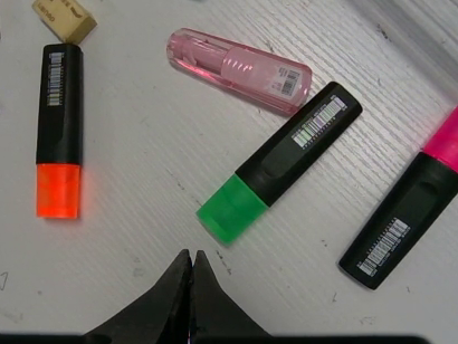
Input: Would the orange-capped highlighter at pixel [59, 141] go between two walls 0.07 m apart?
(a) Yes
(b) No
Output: (a)
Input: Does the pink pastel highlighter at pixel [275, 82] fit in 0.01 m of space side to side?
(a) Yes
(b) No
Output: (b)
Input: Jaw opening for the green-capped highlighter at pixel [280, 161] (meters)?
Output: 0.026 m
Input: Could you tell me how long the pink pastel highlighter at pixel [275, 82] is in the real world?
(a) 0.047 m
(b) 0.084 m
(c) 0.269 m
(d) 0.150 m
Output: (b)
